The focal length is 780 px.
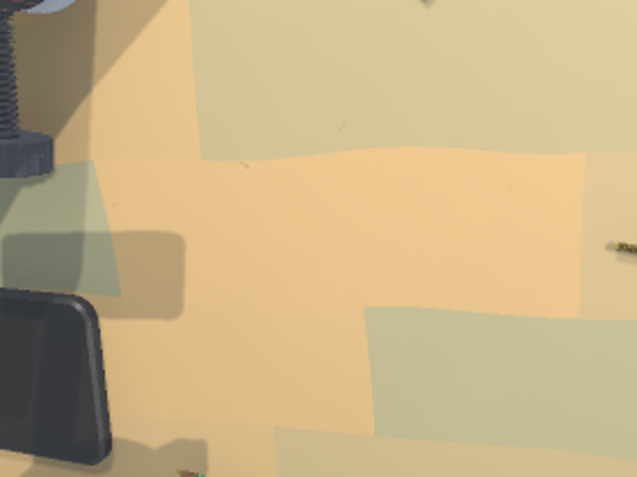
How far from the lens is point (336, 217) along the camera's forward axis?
27.2 cm

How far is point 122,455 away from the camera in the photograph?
1.084 ft

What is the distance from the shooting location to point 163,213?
0.297m

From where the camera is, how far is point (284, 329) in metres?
0.289

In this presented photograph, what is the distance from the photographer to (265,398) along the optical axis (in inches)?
11.74

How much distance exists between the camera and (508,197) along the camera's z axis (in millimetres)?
250

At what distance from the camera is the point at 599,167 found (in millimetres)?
238
